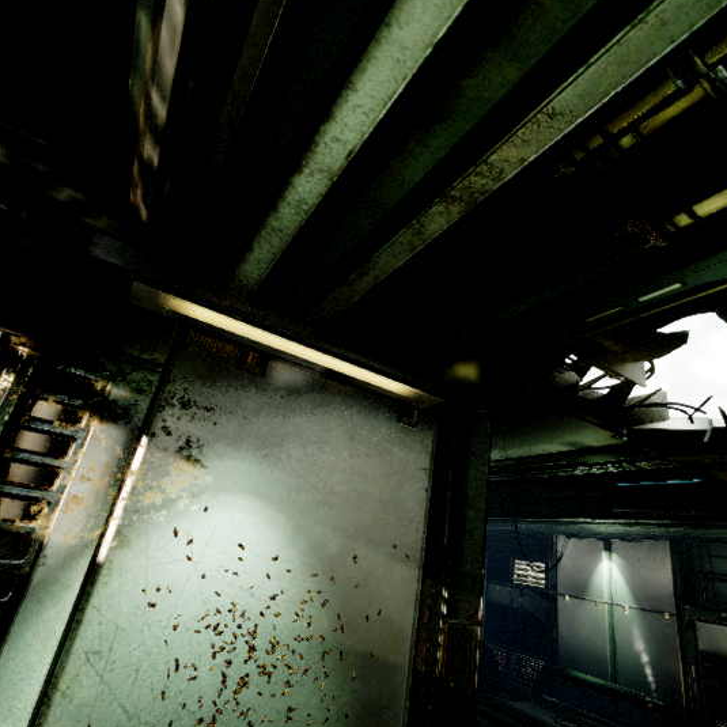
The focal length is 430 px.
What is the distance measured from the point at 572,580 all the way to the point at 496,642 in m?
3.84

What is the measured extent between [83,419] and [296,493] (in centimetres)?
99

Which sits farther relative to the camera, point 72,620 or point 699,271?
point 699,271

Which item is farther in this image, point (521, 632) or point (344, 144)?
point (521, 632)

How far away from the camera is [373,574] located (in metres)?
2.29

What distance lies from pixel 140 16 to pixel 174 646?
222cm

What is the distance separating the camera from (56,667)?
1.61 m

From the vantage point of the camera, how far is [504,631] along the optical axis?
45.2 feet

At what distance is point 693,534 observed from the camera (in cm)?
916

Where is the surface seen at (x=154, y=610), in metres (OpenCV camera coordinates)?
(-0.84, 1.01, 1.80)

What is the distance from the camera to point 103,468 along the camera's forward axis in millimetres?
1830

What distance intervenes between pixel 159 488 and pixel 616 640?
13.5 meters

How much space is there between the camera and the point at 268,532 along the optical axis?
2.10 m

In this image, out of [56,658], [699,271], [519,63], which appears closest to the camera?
[519,63]

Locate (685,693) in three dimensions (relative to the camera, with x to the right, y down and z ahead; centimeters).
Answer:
(733, 752, 926)

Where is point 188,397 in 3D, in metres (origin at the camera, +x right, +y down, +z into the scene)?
(-0.81, 0.17, 2.09)

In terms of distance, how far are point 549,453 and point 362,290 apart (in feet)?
14.2

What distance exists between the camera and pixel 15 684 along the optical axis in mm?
1534

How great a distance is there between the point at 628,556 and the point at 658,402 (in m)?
10.0

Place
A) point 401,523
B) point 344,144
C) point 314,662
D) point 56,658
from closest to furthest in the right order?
point 344,144, point 56,658, point 314,662, point 401,523

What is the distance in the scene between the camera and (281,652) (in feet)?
6.49

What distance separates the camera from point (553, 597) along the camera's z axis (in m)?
12.8

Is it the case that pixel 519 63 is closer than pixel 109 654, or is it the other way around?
pixel 519 63
